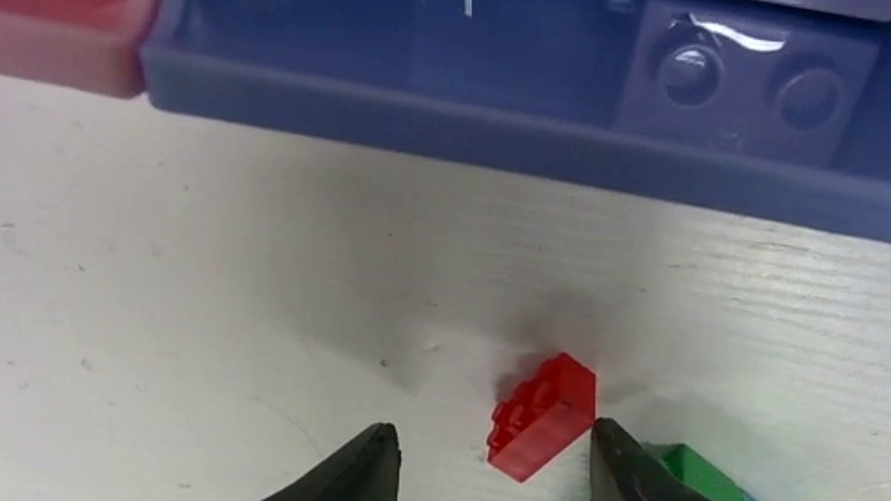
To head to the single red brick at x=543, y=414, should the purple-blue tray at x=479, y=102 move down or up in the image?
down
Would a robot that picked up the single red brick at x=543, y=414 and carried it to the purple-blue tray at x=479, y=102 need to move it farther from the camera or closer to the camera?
closer
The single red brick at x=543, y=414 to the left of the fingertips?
nope
